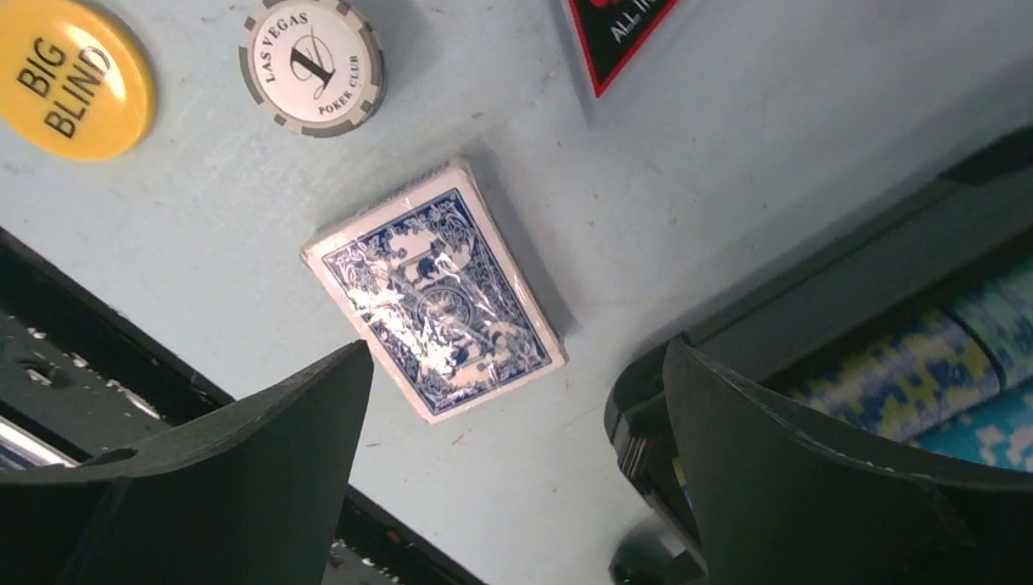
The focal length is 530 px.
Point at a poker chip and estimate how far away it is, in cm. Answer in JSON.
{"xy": [310, 45], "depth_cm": 15.0}
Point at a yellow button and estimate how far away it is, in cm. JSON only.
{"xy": [77, 82], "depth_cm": 16.8}
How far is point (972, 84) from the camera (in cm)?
19.7
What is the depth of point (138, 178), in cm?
18.7
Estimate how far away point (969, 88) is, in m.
0.198
